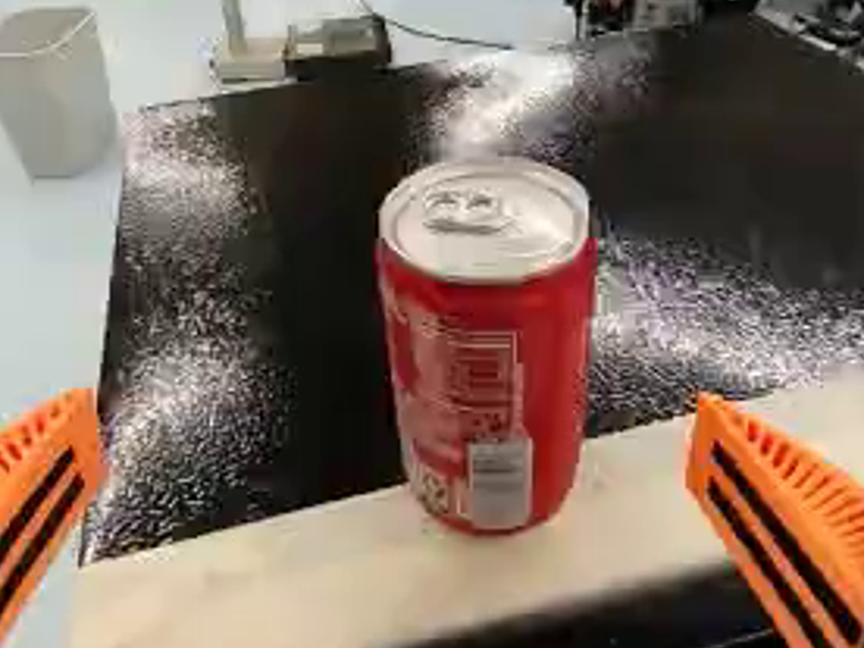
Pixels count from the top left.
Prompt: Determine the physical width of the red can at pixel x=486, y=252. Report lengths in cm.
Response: Around 5.1cm

